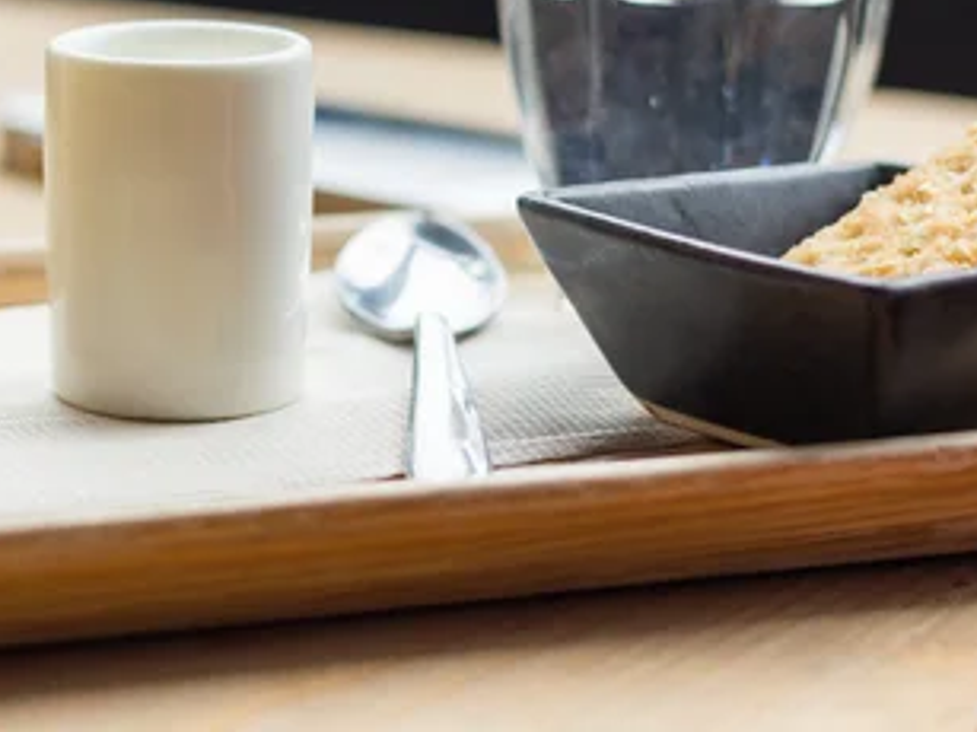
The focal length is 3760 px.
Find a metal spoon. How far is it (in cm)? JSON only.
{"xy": [434, 316], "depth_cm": 52.4}
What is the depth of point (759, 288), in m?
0.459
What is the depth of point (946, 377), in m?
0.459
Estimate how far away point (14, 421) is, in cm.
49.2
